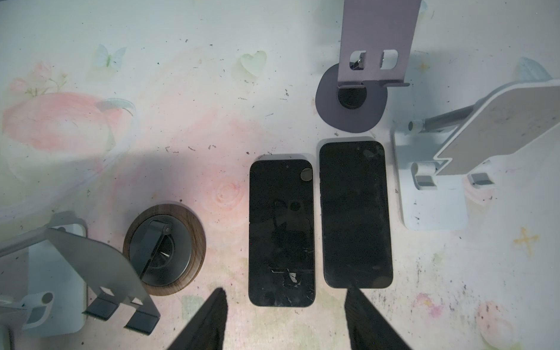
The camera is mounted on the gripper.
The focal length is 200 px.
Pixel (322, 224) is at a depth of 22.1 cm.
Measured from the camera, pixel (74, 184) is 25.2 cm away.
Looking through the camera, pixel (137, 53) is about 27.7 cm away.
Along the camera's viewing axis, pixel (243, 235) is 22.9 cm out.
